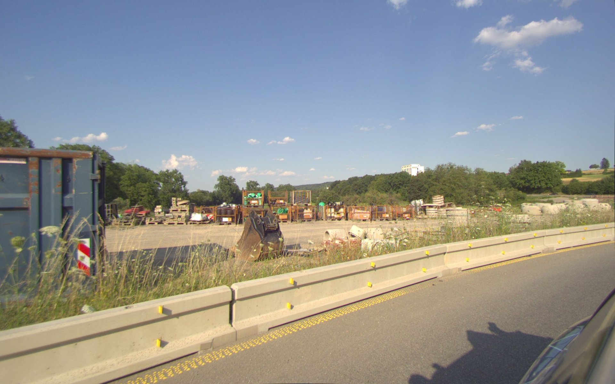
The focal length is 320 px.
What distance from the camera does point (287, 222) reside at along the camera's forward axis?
19.2 m

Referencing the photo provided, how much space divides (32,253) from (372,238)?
7.06m

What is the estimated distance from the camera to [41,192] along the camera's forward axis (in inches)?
174

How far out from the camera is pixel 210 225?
1794 cm

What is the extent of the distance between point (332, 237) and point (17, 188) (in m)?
7.04

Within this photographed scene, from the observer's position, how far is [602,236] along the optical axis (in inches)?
355

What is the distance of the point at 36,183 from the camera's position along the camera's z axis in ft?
14.5

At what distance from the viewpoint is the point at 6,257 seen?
4.26 m

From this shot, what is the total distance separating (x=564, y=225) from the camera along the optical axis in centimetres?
957

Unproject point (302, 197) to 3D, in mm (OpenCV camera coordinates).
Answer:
(-41, 595, 21147)

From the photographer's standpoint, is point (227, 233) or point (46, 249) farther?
point (227, 233)

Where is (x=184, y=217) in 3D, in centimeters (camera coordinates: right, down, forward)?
(-700, 163, 1871)

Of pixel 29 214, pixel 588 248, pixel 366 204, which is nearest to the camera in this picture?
pixel 29 214

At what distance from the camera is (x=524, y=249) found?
7008mm

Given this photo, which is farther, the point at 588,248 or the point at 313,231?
the point at 313,231

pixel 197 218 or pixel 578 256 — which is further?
pixel 197 218

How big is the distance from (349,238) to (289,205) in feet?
38.5

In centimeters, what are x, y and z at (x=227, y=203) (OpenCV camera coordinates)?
(-485, 91, 2035)

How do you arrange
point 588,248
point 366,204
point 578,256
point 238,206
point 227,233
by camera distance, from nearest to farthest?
point 578,256
point 588,248
point 227,233
point 238,206
point 366,204

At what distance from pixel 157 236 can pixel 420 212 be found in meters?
17.7

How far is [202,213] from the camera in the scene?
66.7 ft

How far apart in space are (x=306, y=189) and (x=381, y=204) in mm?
6127

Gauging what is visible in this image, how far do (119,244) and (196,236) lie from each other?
263 cm
